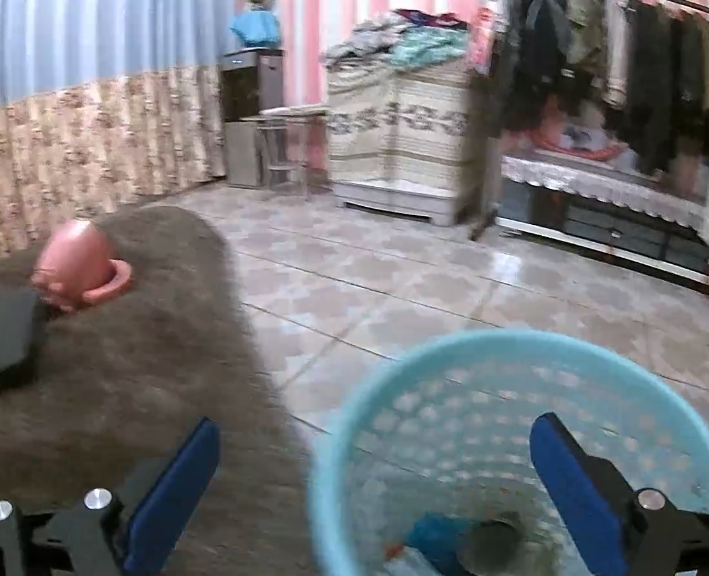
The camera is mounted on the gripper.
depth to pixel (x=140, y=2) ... 1825 mm
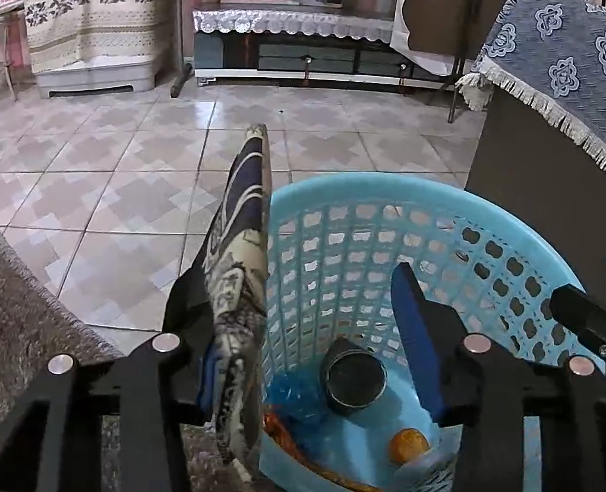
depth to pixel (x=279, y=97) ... 1634 mm
